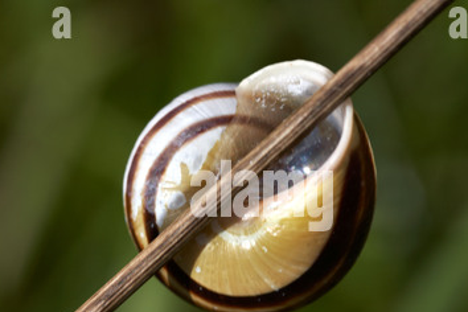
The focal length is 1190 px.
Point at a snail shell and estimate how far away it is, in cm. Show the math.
Location: (275, 233)
Opposite edges: (159, 114), (347, 270)
Size in the image = √((347 − 159)² + (270 − 114)²) = 244 px
Actual size ≈ 2.0 cm
Distance from the camera = focal length × actual size / size in the image = 1190 × 2.0 / 244 = 9.8 cm
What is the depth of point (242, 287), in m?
0.10
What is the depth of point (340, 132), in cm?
9.5
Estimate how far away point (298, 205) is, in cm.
9.5
